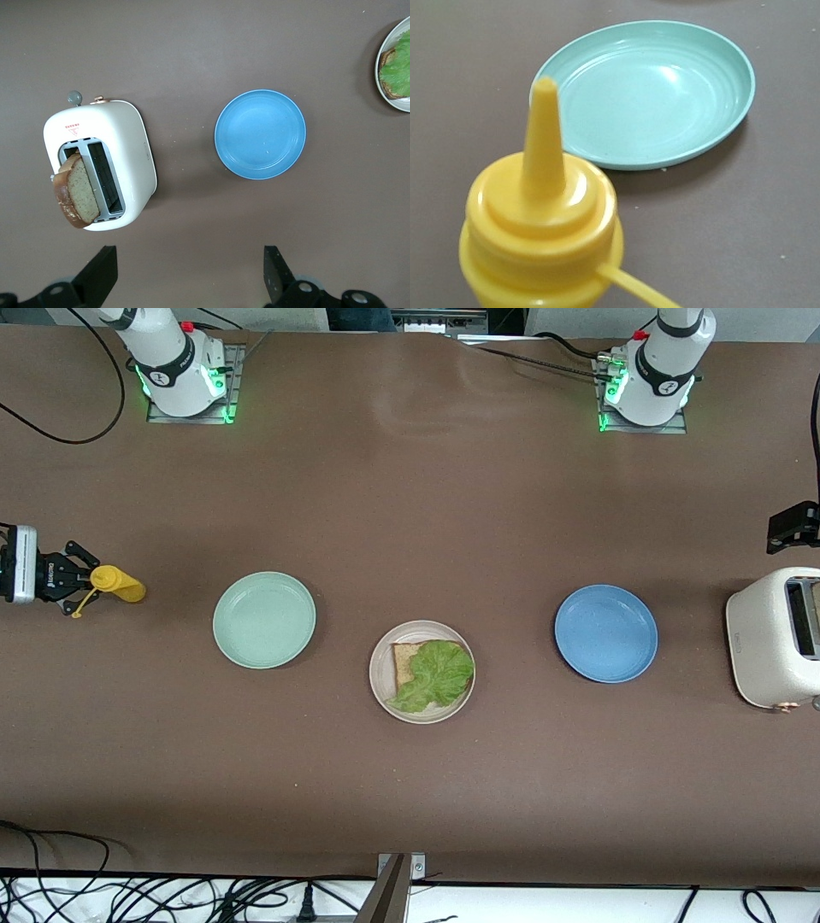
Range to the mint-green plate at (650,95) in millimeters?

387

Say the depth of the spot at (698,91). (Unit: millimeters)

382

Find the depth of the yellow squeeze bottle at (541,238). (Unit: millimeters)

93

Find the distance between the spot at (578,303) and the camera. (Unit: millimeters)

99

